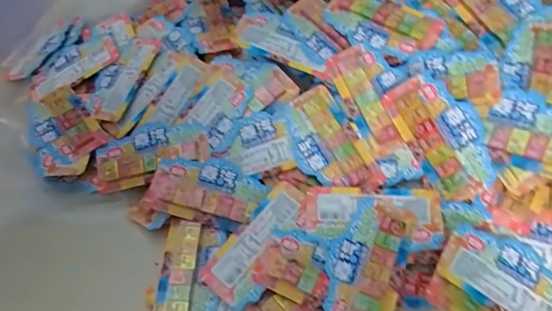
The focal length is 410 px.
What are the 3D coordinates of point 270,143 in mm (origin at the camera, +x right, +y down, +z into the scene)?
(-7, -15, 506)

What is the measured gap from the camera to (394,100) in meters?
0.48

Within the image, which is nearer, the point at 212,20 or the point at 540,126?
the point at 540,126

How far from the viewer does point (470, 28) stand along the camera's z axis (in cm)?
50.7

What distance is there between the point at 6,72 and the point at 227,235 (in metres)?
0.45

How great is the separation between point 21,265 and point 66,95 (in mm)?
251

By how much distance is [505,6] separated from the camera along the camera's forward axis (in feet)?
1.64

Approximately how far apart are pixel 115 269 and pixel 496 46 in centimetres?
52.1

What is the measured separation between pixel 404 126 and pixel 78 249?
41.3 cm

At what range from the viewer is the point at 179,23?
24.94 inches

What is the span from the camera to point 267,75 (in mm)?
537

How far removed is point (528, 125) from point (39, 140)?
592 mm

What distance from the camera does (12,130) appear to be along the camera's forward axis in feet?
1.83

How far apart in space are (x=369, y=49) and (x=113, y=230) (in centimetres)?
38.8

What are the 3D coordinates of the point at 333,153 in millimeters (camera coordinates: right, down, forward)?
(69, -2, 489)

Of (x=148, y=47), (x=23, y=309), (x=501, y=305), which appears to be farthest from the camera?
(x=148, y=47)

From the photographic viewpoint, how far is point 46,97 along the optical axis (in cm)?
58.7

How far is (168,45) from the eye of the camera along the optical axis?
1.974 ft

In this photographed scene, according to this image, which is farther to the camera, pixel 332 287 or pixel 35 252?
pixel 35 252

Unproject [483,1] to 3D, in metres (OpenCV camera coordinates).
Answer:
(0.260, -0.193, 0.515)

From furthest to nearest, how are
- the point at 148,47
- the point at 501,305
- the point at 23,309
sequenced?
the point at 148,47
the point at 23,309
the point at 501,305

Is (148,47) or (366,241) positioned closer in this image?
(366,241)

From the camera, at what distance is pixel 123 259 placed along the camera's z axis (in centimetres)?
48.6
